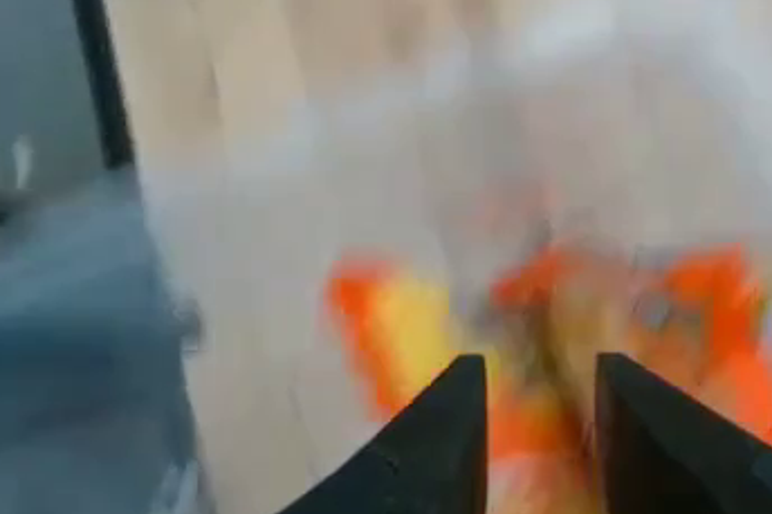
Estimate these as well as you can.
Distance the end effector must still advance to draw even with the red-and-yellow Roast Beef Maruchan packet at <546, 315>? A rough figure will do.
0.16m
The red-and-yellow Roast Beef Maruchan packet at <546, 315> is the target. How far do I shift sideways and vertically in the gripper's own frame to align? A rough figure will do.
0.02m right / 0.07m down
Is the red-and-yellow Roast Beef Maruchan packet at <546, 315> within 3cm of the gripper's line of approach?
no
